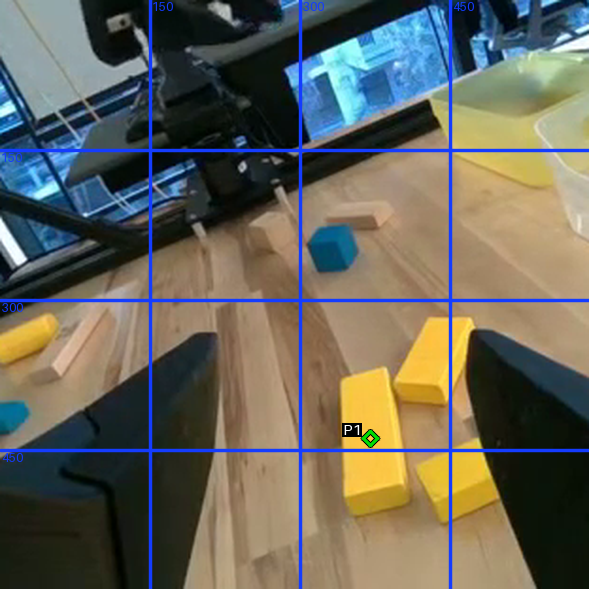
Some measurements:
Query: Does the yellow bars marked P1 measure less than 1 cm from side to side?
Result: Nope.
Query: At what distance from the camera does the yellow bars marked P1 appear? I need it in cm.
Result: Around 31.7 cm.
